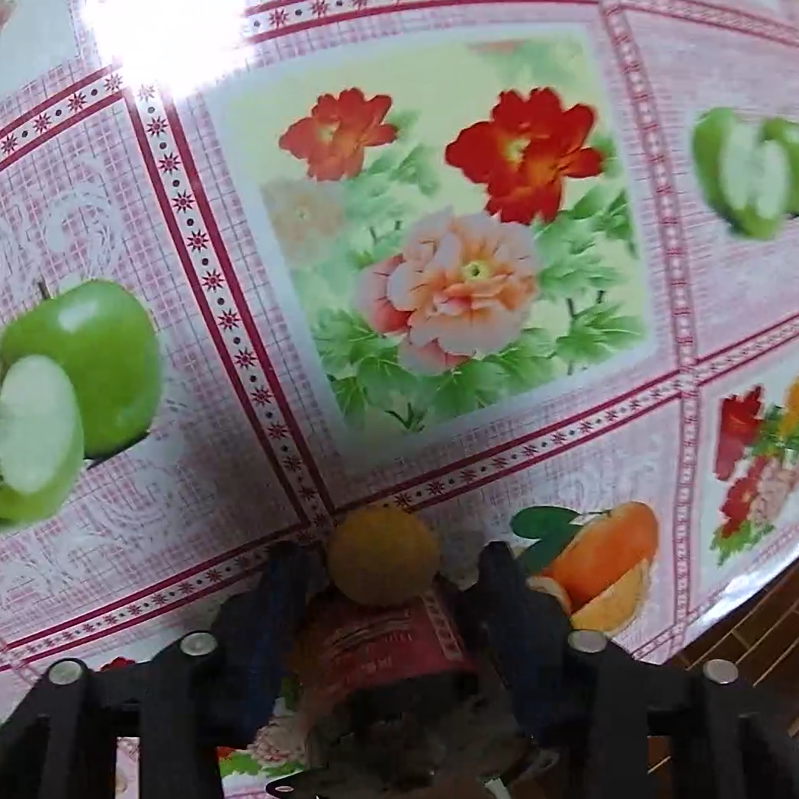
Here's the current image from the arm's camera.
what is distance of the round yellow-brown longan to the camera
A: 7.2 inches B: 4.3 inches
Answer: B
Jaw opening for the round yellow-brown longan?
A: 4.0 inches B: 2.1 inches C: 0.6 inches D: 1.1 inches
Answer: D
